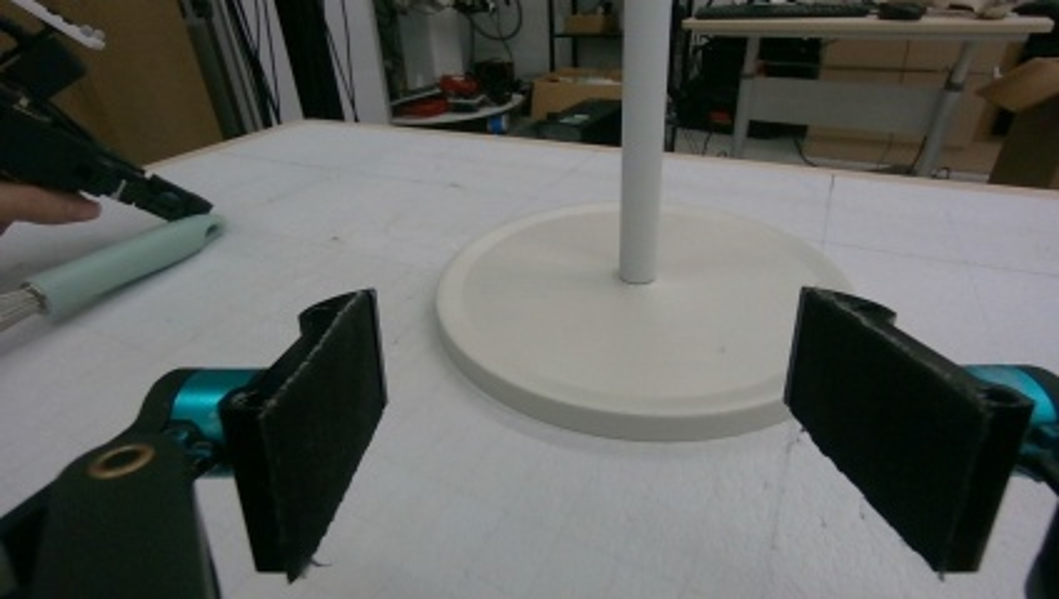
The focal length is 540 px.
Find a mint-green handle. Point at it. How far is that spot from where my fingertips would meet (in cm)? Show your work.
Where the fingertips would meet: at (572, 330), depth ~ 11.2 cm
Mint-green handle: at (108, 268), depth ~ 31.0 cm
Forward = object depth - fingertip depth = 31.0 - 11.2 = 19.8 cm
Right of the fingertips ~ -25.1 cm
Down from the fingertips ~ -2.4 cm
Straight-line distance = sqrt(forward**2 + right**2 + down**2) = sqrt(19.8**2 + (-25.1)**2 + (-2.4)**2) = 32.1 cm
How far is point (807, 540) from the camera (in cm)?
16.5
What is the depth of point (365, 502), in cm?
18.4
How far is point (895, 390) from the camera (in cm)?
7.6
